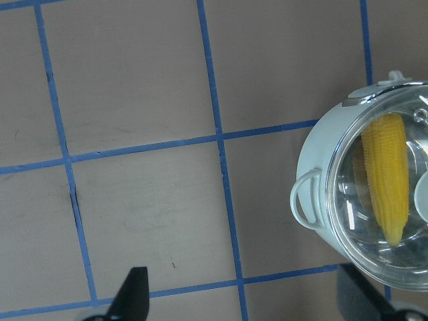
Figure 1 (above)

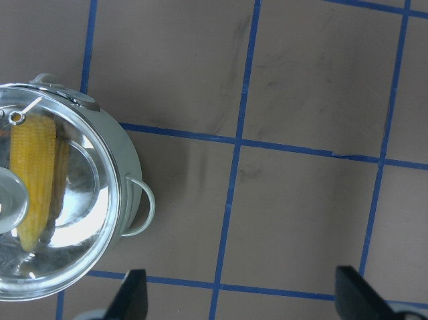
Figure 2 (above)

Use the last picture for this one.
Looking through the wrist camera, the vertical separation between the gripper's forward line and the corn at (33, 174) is 2.0 cm up.
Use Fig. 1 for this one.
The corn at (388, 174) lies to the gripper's right.
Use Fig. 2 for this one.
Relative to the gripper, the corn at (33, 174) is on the left.
